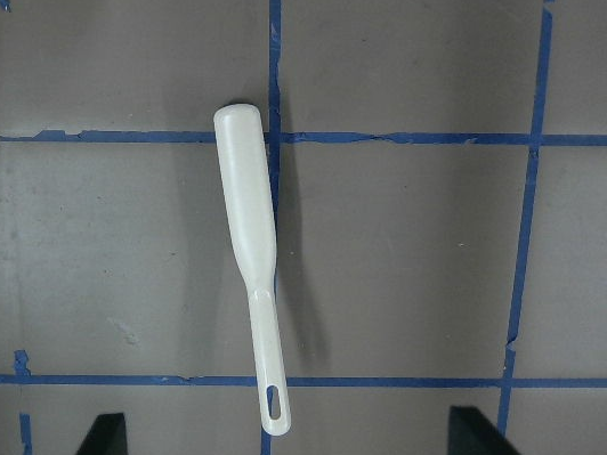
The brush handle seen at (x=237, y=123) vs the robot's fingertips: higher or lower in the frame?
higher
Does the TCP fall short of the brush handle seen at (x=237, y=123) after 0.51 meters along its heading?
no
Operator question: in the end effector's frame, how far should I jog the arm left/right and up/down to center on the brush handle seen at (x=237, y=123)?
1.8 centimeters to the left, 11.6 centimeters up
